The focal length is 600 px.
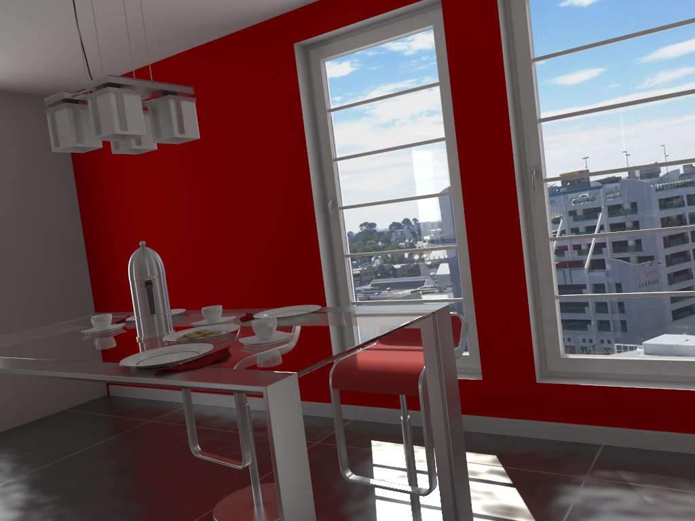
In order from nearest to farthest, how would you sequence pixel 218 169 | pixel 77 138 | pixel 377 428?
pixel 77 138 → pixel 377 428 → pixel 218 169

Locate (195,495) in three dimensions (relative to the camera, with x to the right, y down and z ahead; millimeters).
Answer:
(-758, 1175, 3007)

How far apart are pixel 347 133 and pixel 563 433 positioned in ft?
6.99

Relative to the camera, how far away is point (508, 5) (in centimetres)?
314

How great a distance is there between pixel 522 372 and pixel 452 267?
2.31 feet

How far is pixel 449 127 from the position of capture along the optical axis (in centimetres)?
338

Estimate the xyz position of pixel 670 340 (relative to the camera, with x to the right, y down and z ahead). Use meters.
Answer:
(1.57, 0.39, 2.92)

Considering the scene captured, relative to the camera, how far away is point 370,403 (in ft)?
12.4

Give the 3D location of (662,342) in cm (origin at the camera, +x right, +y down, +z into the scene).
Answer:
(154, 40, 294)

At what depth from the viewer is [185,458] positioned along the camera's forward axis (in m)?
3.53

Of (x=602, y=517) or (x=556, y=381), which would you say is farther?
(x=556, y=381)

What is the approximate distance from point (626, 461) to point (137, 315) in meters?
2.31

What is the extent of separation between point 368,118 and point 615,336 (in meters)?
1.86

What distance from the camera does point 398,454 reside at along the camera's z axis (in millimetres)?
3205

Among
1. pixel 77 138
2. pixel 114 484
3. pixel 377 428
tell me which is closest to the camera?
pixel 77 138

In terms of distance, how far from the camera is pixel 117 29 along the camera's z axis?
3.69 meters

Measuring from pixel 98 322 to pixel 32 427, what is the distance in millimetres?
3195

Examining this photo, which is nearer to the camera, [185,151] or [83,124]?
[83,124]

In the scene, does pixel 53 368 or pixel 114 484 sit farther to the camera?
pixel 114 484

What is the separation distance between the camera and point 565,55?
119 inches

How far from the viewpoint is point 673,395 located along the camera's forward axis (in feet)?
9.27

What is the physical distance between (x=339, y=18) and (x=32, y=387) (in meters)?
3.66

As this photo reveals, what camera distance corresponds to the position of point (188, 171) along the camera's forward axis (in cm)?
441
